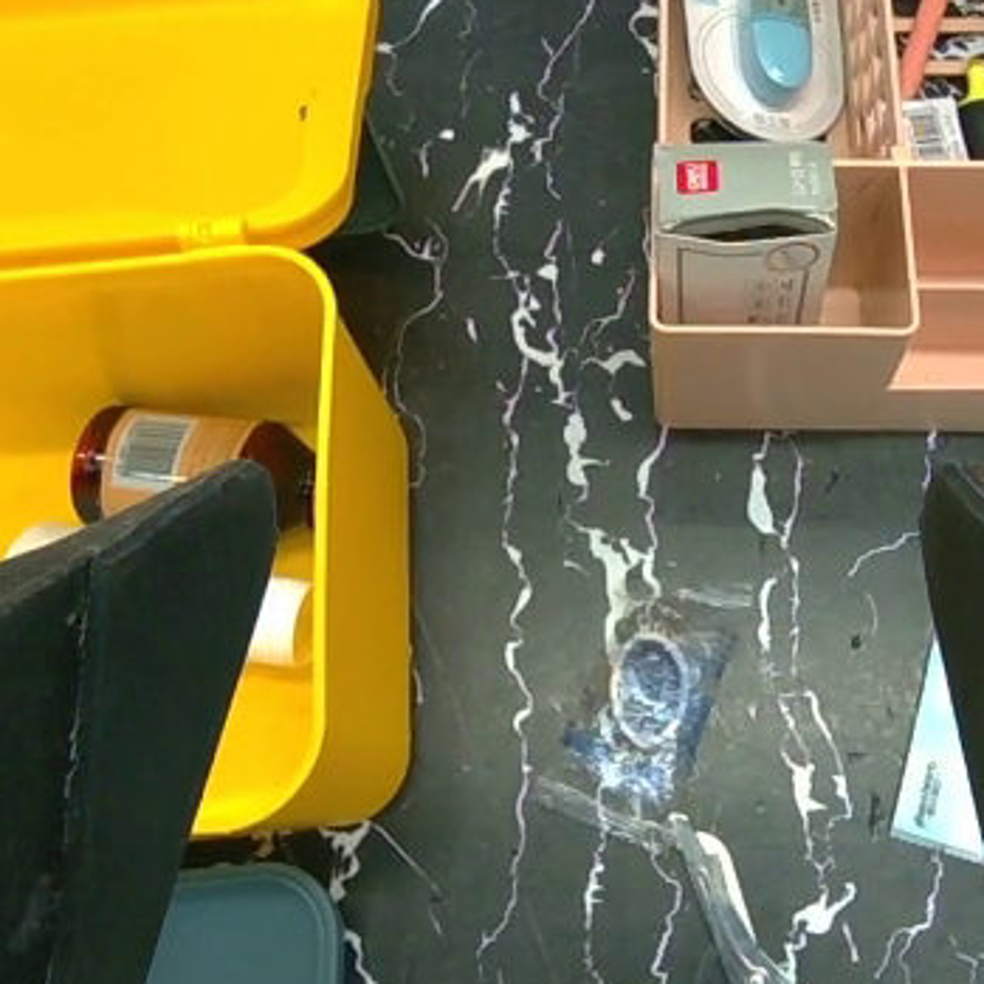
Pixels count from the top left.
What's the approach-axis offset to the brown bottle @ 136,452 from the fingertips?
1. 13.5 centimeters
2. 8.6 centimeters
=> 1. 13.5 centimeters
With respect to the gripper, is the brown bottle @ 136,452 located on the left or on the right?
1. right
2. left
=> 2. left
